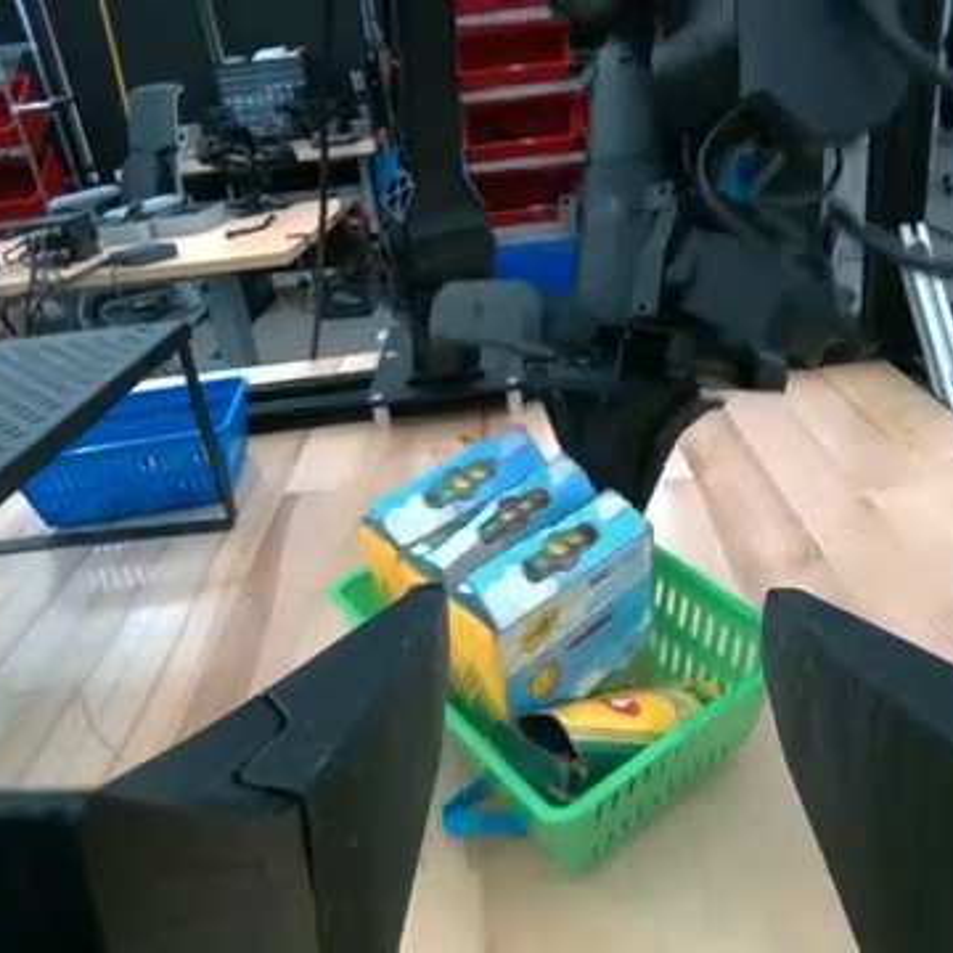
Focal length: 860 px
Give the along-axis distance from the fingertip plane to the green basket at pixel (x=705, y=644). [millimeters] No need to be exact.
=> 200
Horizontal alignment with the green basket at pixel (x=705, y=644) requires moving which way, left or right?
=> right
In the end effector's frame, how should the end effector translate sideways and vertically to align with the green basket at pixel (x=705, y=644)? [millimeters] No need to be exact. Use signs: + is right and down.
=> (57, 119)
